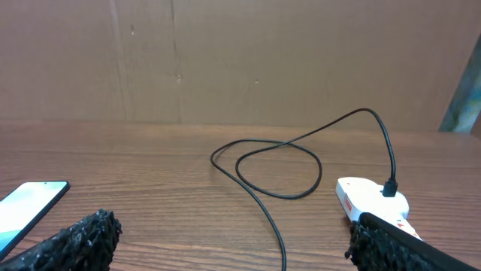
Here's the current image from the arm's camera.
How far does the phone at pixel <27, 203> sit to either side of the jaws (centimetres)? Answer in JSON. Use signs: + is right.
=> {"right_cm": -30.9}
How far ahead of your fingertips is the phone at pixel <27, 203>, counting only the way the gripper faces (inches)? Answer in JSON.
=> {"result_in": 8.0}
